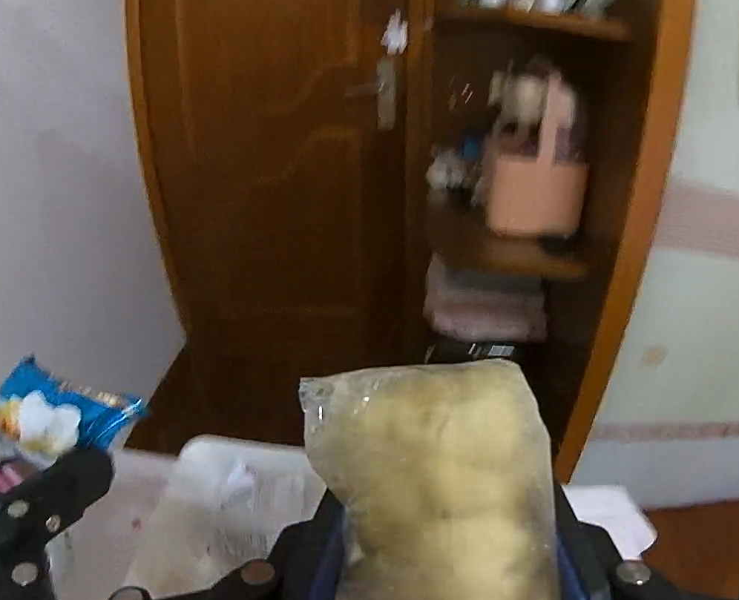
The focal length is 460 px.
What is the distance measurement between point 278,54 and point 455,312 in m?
0.875

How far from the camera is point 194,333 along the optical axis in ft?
5.563

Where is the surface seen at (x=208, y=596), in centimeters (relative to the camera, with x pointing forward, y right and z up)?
(6.6, -3.2, -5.1)

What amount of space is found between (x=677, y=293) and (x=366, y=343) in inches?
43.59

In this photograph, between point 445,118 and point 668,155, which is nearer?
point 668,155

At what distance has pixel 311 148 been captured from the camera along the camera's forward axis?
127.6cm

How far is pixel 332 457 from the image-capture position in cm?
10.2

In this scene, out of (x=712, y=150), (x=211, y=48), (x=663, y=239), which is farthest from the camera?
(x=211, y=48)

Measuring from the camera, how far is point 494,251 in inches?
30.86

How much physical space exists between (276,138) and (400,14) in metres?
0.497

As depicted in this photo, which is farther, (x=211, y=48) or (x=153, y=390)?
(x=153, y=390)

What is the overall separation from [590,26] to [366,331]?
1.230 m

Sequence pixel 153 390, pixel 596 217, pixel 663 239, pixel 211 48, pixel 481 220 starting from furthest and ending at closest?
pixel 153 390 → pixel 211 48 → pixel 481 220 → pixel 596 217 → pixel 663 239

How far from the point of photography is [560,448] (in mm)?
867

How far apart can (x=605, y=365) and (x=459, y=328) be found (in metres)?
0.363

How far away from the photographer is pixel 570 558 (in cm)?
6.8

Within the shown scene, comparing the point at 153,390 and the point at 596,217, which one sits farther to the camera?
the point at 153,390

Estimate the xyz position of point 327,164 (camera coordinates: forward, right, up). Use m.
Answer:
(1.295, -0.131, 0.400)

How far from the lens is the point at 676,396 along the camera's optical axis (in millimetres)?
773

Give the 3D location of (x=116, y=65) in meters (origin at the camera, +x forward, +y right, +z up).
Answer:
(1.099, -0.793, 0.736)

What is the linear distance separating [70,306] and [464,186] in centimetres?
107.1

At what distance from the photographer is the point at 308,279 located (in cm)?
150.6

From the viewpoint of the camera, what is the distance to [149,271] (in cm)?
144.2
